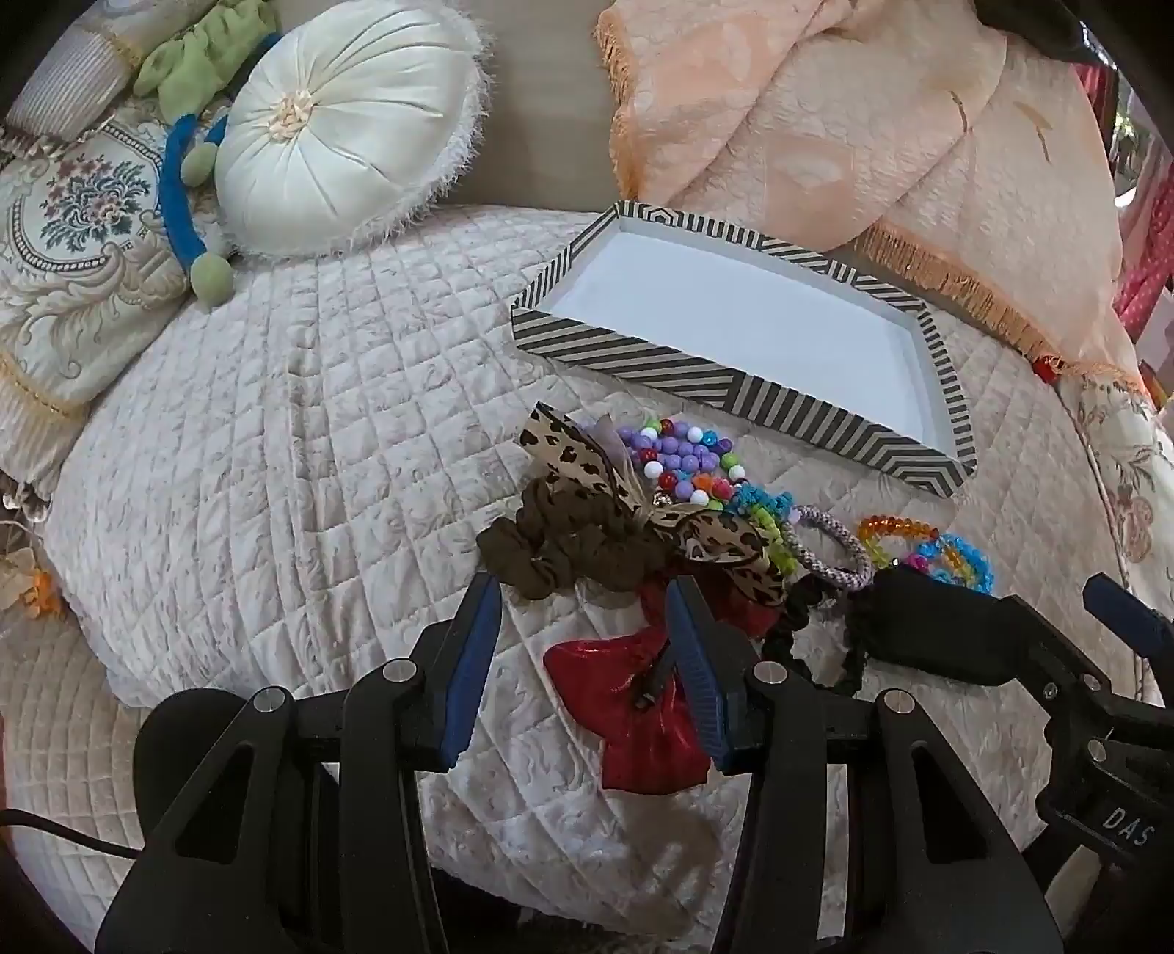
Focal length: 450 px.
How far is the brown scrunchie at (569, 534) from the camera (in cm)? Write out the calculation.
Real size ≈ 5.6 cm
Edge pixels: (532, 599), (611, 499)
Apparent size = √((611 − 532)² + (599 − 499)²) = 127 px
Depth = focal length × real size ÷ apparent size = 450 × 5.6 ÷ 127 = 19.8 cm
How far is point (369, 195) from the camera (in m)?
0.362
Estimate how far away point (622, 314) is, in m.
0.328
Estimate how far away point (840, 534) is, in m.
0.222
